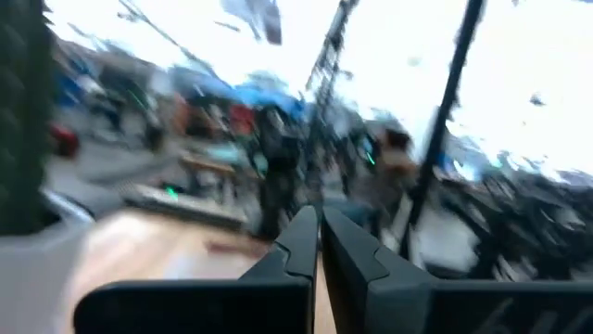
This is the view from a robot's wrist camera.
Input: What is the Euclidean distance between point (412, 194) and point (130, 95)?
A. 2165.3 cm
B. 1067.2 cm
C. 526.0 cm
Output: C
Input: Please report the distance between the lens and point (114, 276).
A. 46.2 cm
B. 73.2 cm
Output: A
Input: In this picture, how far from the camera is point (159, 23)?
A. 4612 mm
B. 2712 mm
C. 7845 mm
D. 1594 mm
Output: A
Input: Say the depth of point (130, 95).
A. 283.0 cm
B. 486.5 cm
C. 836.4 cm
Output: B
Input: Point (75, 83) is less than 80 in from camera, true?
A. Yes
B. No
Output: B
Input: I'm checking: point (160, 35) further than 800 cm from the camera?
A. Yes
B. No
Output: B
